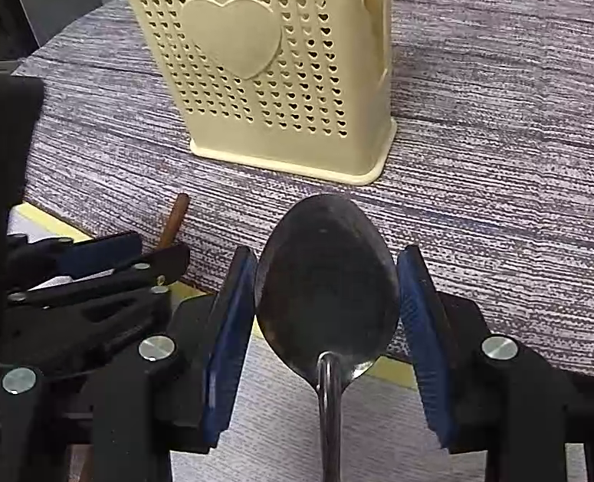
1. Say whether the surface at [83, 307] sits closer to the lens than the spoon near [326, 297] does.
No.
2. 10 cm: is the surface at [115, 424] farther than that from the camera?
No.
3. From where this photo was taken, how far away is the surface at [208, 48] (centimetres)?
22.8
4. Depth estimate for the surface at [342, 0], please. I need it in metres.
0.176
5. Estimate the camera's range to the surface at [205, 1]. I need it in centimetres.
20.1
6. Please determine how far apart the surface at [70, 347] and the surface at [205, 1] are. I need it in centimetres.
16.5
